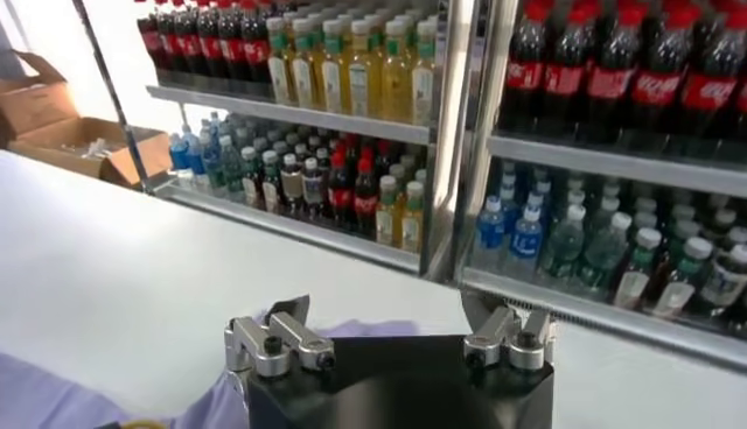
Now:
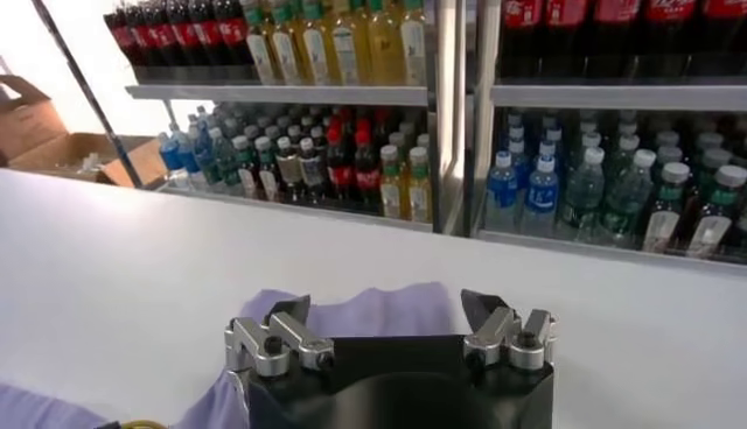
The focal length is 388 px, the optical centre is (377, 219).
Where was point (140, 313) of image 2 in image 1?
[151, 315]
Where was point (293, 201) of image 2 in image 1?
[291, 214]
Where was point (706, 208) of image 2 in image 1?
[674, 274]
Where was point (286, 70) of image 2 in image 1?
[301, 94]
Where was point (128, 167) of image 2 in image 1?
[136, 158]
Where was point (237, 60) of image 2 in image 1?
[256, 77]
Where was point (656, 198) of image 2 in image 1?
[629, 259]
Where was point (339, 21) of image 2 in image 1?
[356, 57]
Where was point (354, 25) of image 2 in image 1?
[369, 62]
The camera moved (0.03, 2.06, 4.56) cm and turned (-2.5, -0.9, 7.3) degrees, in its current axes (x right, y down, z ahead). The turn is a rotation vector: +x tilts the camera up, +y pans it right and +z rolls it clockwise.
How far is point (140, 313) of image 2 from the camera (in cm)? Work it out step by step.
Same point in image 1: (151, 315)
Lens distortion: small
With the camera's turn undone = (151, 315) rotated by (2.5, 0.9, -7.3) degrees = (174, 323)
Disparity in x = 174 - 140 = 34 px
Pixels from centre = 174 - 377 = -203 px
Depth = (focal length * move right - pixels from centre * move ahead) / disparity = (388 * 0.03 - (-203) * 4.56) / 34 = (11.64 - (-925.68)) / 34 = 937.32 / 34 = 27.6 cm
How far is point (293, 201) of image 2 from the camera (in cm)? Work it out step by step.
Same point in image 1: (291, 214)
Lens distortion: small
With the camera's turn undone = (291, 214) rotated by (2.5, 0.9, -7.3) degrees = (296, 208)
Disparity in y = 208 - 201 = 7 px, too small to triangulate
Estimated depth ≈ 104.8 cm
